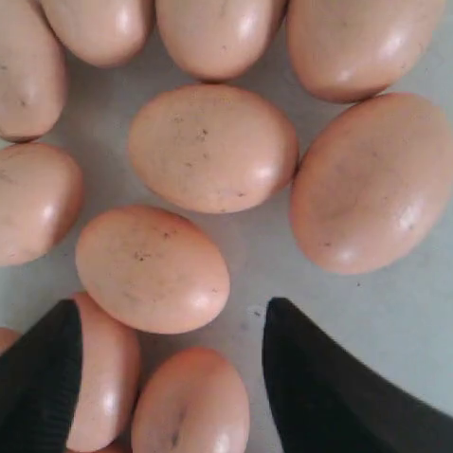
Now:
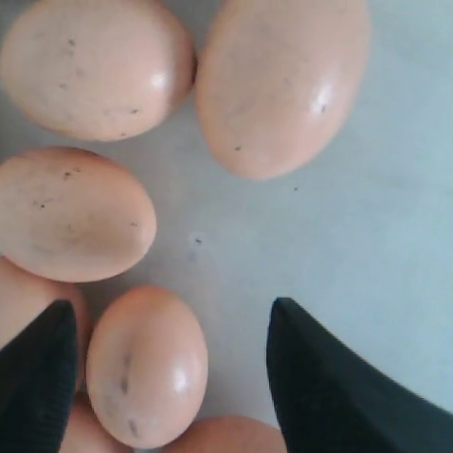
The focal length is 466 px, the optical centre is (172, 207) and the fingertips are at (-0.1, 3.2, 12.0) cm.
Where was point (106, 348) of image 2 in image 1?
[162, 400]
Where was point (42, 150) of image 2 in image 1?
[145, 209]
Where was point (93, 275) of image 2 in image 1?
[166, 328]
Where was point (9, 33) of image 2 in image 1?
[143, 110]
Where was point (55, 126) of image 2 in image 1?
[168, 193]
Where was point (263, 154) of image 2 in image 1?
[348, 253]
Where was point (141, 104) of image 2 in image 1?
[248, 190]
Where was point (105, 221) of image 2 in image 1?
[192, 283]
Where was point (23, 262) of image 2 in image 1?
[106, 304]
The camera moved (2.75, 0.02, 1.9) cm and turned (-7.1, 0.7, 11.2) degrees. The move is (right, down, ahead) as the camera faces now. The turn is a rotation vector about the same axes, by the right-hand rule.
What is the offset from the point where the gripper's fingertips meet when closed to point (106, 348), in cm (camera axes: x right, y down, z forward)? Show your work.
Match in image 1: (162, 400)
Lens distortion: small
Without the rotation = (162, 400) rotated by (7.1, -0.7, -11.2) degrees = (187, 335)
Disparity in x = 187 - 106 = 81 px
Pixels from centre = 187 - 172 = 15 px
Depth = (focal length · move right - pixels from centre · move ahead) / disparity = (466 · 2.75 - 15 · 1.9) / 81 = (1281.5 - 28.5) / 81 = 1253 / 81 = 15.5 cm
Right of the camera = (x - centre x) · depth / focal length = (106 - 172) · 15.5 / 466 = -2.2 cm
Down from the camera = (y - centre y) · depth / focal length = (348 - 207) · 15.5 / 466 = 4.7 cm
Offset = (right, down, depth) - fingertips = (-2.2, 4.7, 15.5) - (-0.1, 3.2, 12.0) = (-2.1, 1.5, 3.5) cm
Between the fingers? no
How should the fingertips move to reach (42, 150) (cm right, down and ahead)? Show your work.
Match in image 1: (145, 209)
Lens distortion: small
Without the rotation = (145, 209) rotated by (7.1, -0.7, -11.2) degrees = (134, 157)
Disparity in x = 134 - 42 = 92 px
Pixels from centre = 134 - 172 = -38 px
Depth = (focal length · move right - pixels from centre · move ahead) / disparity = (466 · 2.75 - (-38) · 1.9) / 92 = (1281.5 - (-72.2)) / 92 = 1353.7 / 92 = 14.7 cm
Right of the camera = (x - centre x) · depth / focal length = (42 - 172) · 14.7 / 466 = -4.1 cm
Down from the camera = (y - centre y) · depth / focal length = (150 - 207) · 14.7 / 466 = -1.8 cm
Offset = (right, down, depth) - fingertips = (-4.1, -1.8, 14.7) - (-0.1, 3.2, 12.0) = (-4.0, -5.0, 2.7) cm
Between the fingers? no
